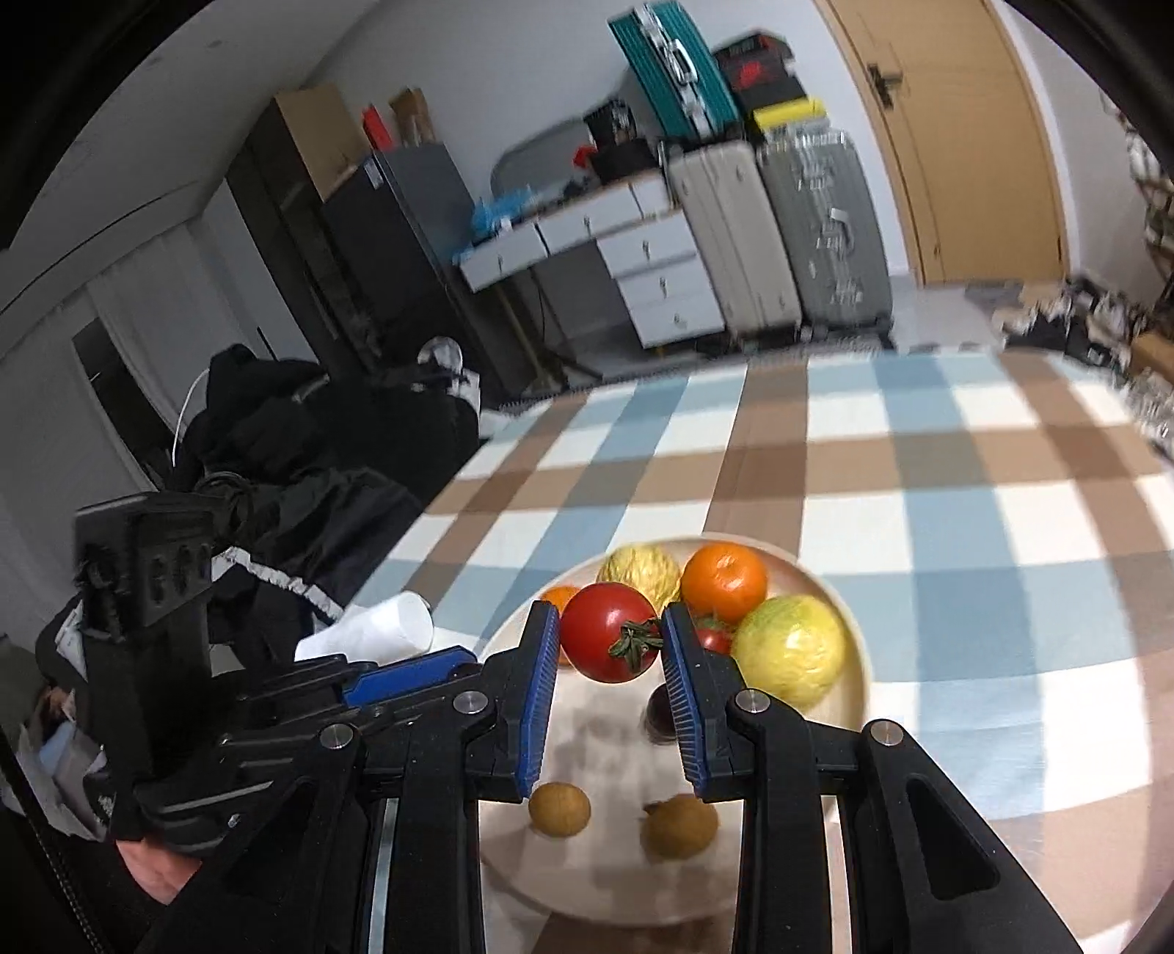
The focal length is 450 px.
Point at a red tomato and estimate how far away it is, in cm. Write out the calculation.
Pixel: (609, 634)
Edge pixels: (599, 583), (618, 682)
Apparent size = √((618 - 599)² + (682 - 583)²) = 101 px
Actual size ≈ 3.0 cm
Distance from the camera = focal length × actual size / apparent size = 450 × 3.0 / 101 = 13.4 cm
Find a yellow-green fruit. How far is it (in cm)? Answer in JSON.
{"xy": [789, 650], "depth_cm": 16.0}
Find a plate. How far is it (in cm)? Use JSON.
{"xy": [593, 875], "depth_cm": 14.8}
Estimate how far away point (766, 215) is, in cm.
148.4
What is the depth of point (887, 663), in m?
0.18
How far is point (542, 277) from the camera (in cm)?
227.6
